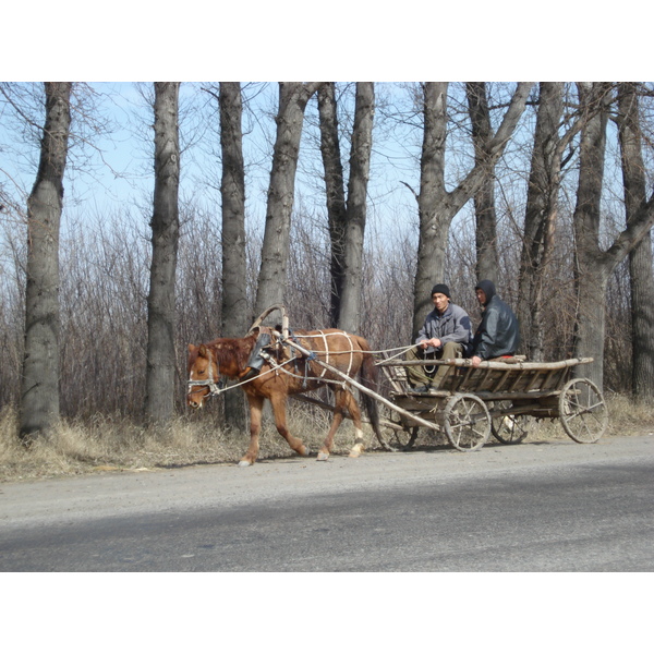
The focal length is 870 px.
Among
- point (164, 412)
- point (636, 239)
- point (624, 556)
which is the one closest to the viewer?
point (624, 556)

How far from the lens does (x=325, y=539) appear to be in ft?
22.1

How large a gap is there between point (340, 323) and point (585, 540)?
11.2 metres

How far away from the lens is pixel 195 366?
11469 millimetres

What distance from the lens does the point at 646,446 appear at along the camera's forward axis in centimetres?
1309

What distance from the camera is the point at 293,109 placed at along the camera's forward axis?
14945mm

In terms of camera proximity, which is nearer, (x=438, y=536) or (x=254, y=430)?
(x=438, y=536)

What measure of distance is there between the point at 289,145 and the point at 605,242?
18316 millimetres

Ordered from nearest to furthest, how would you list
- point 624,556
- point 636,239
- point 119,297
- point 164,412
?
point 624,556 → point 164,412 → point 636,239 → point 119,297

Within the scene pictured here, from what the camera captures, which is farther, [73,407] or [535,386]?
[73,407]

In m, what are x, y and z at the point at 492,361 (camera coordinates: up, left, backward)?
(-0.50, -2.42, -12.74)

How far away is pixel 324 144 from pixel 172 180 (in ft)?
19.4

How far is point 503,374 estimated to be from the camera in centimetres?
1296

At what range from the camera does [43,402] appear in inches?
528

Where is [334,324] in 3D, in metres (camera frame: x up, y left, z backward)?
(0.06, -0.16, -20.25)

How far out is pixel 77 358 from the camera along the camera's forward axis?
20422mm

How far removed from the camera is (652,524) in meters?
7.18

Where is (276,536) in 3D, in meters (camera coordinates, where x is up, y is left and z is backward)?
(-1.65, 0.40, -6.86)

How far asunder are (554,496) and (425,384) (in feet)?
14.8

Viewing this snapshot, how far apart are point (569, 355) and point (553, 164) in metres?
4.64

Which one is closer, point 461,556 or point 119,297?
point 461,556

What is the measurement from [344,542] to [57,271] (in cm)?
870

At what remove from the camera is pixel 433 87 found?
51.8 feet
